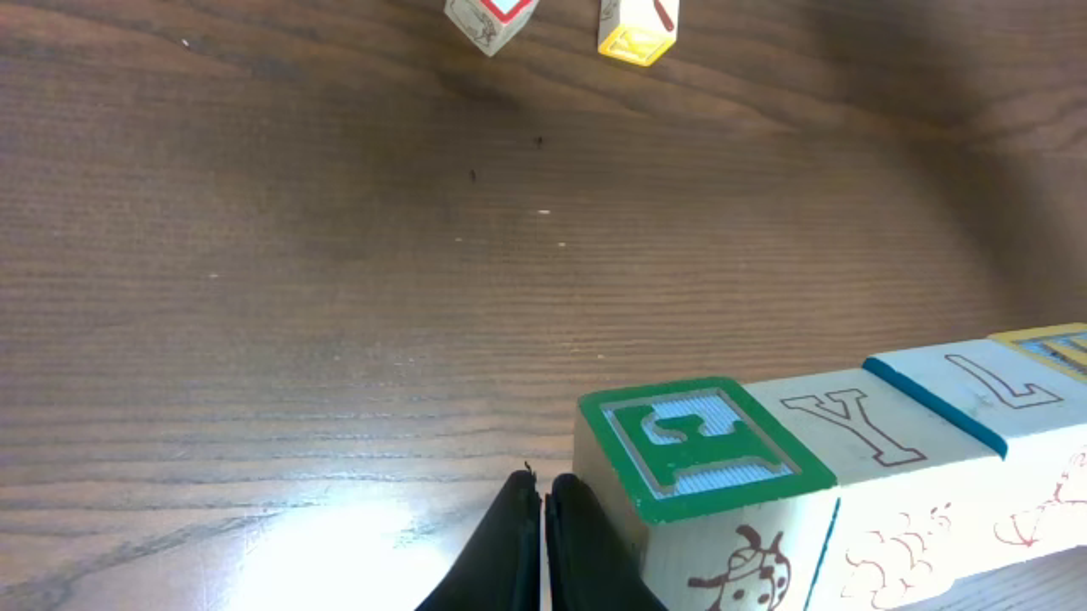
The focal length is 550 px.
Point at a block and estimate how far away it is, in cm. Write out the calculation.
Position in the image: (710, 486)
Endpoints: (597, 494), (833, 494)
Span in the image = 833 − 597 = 236 px
Physical span ≈ 3.3 cm
Distance = focal length × physical span ÷ span in the image = 550 × 3.3 ÷ 236 = 7.7 cm
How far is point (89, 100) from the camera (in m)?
0.207
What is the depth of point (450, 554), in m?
0.245
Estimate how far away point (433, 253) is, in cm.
24.7
